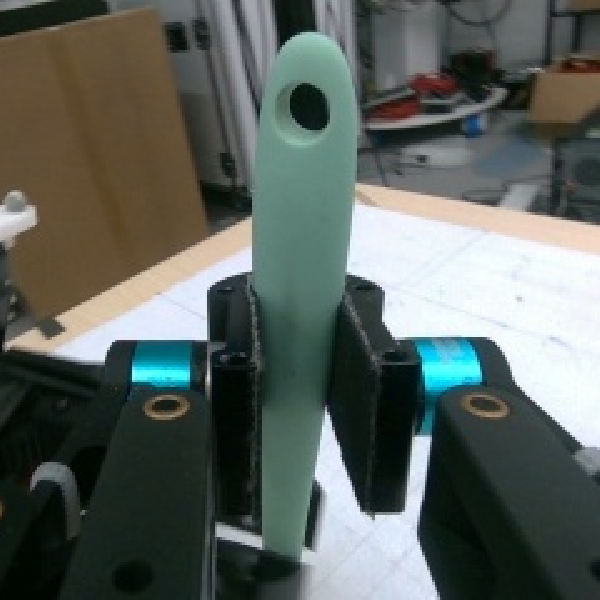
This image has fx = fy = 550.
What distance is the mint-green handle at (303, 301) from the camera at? 9.7 cm
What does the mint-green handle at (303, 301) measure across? 1.6 cm
